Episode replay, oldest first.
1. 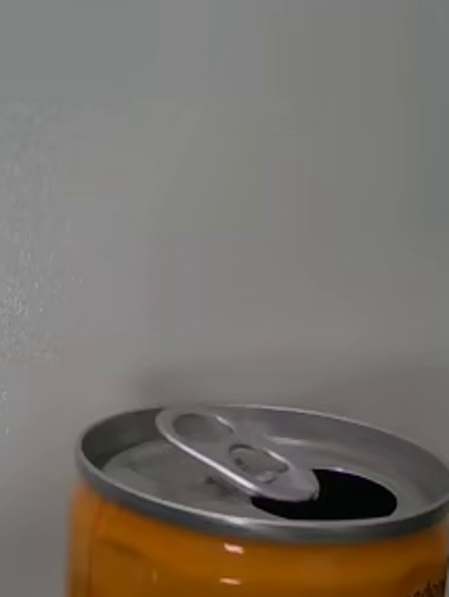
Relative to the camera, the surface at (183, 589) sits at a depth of 0.089 m.
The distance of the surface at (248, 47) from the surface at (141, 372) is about 0.054 m.
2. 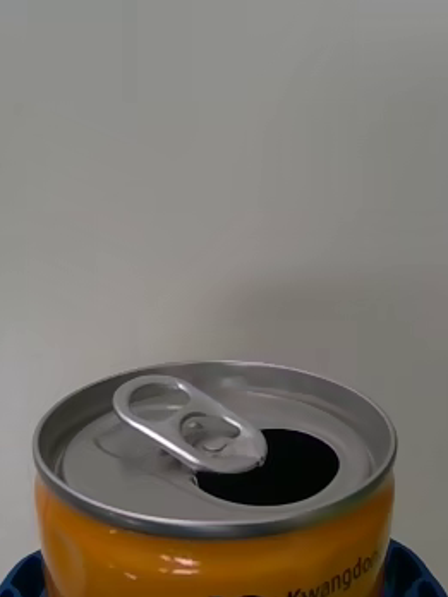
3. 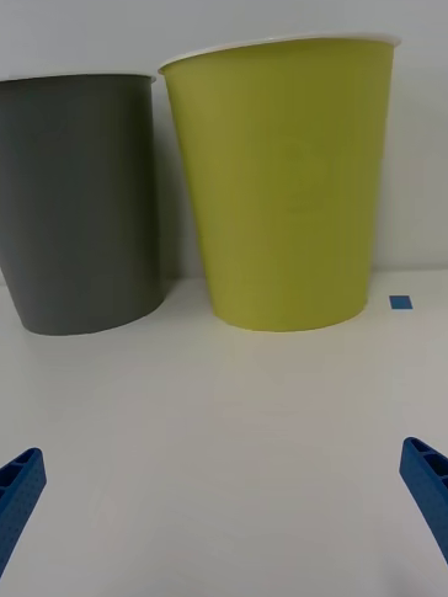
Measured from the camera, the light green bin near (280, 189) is 0.385 m away.
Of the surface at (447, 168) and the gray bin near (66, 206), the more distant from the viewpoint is the surface at (447, 168).
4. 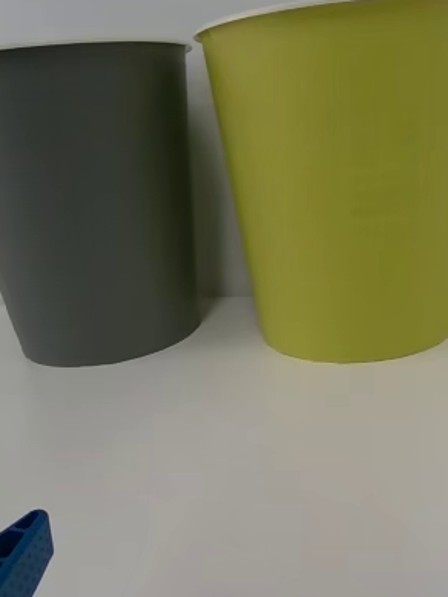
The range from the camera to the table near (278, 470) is 0.309 m.
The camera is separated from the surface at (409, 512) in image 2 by 0.208 m.
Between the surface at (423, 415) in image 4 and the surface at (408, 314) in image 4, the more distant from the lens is the surface at (408, 314) in image 4.
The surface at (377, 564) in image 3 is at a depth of 0.199 m.
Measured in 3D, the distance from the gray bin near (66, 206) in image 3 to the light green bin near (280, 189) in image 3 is 0.189 m.
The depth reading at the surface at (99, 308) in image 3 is 0.473 m.
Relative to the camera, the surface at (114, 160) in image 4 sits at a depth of 0.437 m.
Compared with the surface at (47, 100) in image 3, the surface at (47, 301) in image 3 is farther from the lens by 0.076 m.
